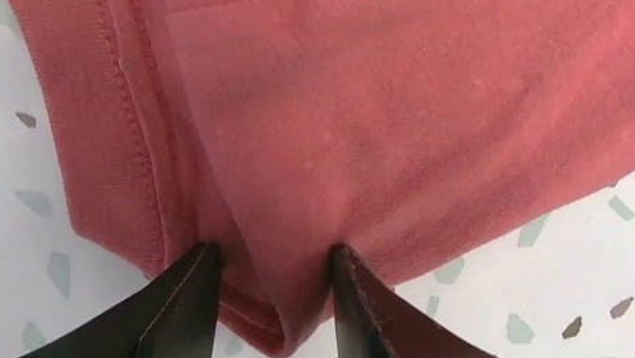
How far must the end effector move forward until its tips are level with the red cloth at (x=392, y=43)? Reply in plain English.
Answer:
Depth-wise, along the approach, the red cloth at (x=392, y=43) lies in front of the fingers by 1.1 inches.
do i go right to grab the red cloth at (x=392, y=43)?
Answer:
yes
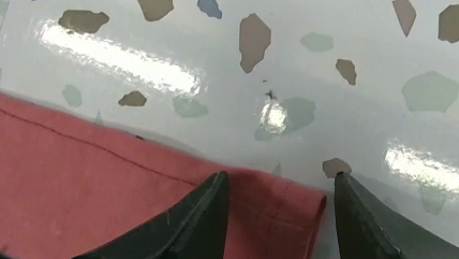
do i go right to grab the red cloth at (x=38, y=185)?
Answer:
no
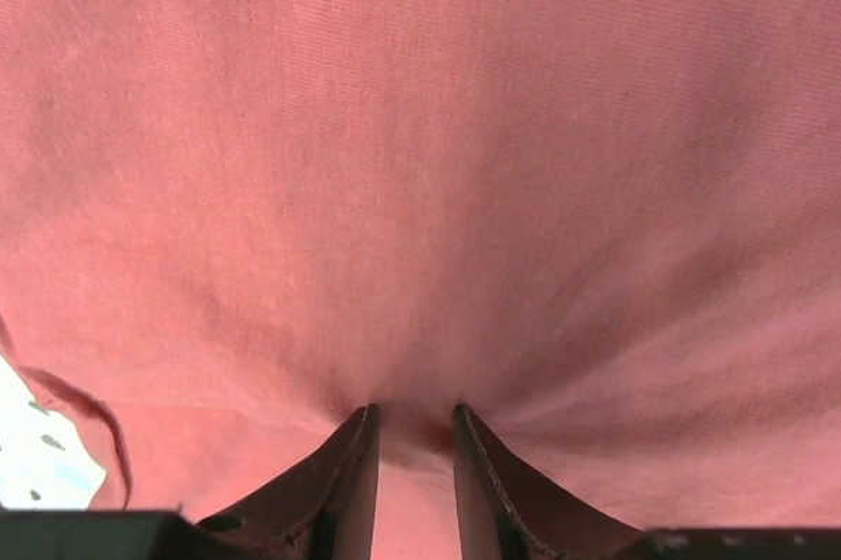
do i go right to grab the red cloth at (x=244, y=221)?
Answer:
no
